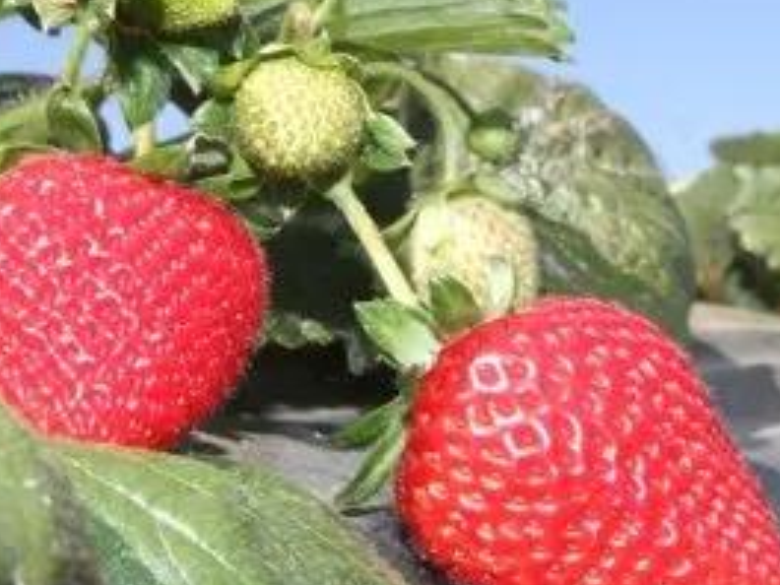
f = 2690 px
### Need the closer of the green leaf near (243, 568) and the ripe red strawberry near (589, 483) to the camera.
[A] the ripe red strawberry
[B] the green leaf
B

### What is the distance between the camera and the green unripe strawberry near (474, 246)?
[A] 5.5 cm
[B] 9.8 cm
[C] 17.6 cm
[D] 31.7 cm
D

